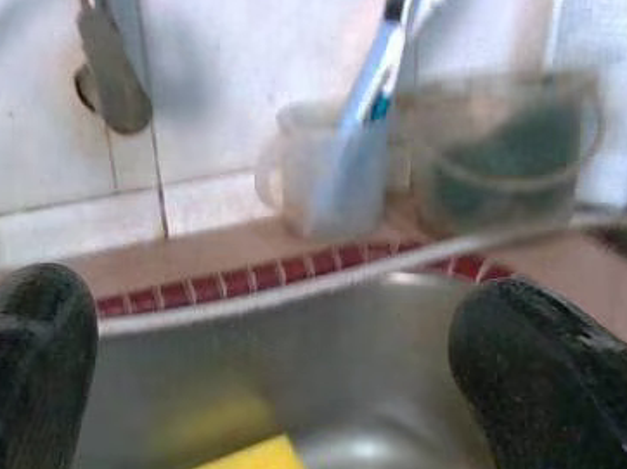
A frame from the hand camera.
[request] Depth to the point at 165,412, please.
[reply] I'd say 42.3cm.
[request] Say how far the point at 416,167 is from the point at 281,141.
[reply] Roughly 8.6cm in a straight line.
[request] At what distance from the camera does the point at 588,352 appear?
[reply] Around 8.1cm.
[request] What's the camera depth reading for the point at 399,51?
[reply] Maybe 40.4cm.
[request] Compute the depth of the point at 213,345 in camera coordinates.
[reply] It's about 41.6cm away.
